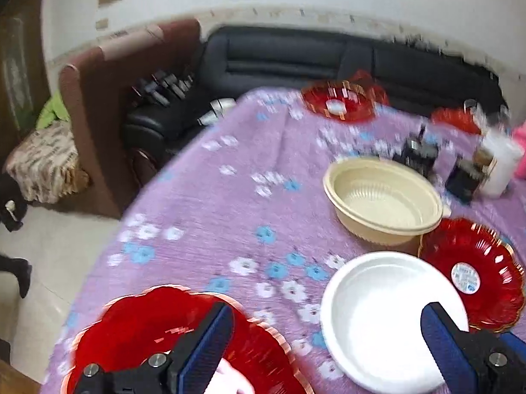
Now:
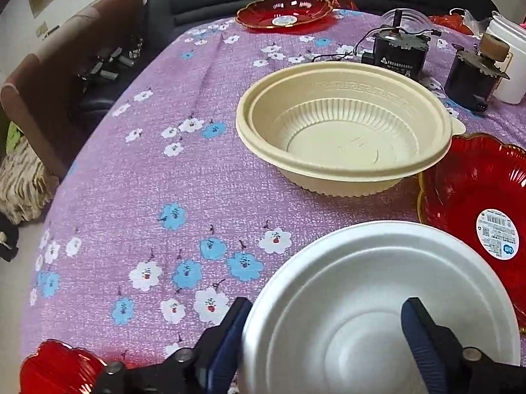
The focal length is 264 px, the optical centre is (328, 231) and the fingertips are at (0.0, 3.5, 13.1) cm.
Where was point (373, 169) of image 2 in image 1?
[396, 227]
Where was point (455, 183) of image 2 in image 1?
[440, 245]
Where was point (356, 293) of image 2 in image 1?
[383, 289]
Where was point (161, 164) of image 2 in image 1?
[254, 198]
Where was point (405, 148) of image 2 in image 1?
[413, 219]
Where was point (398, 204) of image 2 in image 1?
[406, 251]
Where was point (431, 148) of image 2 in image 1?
[429, 222]
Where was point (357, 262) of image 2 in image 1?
[383, 271]
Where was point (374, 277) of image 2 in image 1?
[390, 281]
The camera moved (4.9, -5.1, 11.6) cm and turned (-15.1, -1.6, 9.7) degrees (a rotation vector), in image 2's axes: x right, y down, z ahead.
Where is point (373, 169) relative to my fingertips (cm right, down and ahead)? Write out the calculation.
Match in image 1: (396, 227)
Lens distortion: too large to triangulate
Estimated depth ≈ 12.2 cm
Right of the camera = (x - centre x) · depth / focal length = (373 - 328) · 12.2 / 264 = 2.1 cm
Down from the camera = (y - centre y) · depth / focal length = (169 - 231) · 12.2 / 264 = -2.9 cm
Offset = (right, down, depth) - fingertips = (2.1, -2.9, 12.2) - (0.0, 3.5, 13.1) = (2.1, -6.4, -0.9) cm
Between the fingers? no
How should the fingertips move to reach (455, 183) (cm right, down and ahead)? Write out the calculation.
Match in image 1: (440, 245)
Lens distortion: too large to triangulate
Estimated depth ≈ 18.1 cm
Right of the camera ≈ 9.7 cm
Down from the camera ≈ -3.6 cm
Offset = (right, down, depth) - fingertips = (9.7, -3.6, 18.1) - (0.0, 3.5, 13.1) = (9.7, -7.1, 5.0) cm
Between the fingers? no
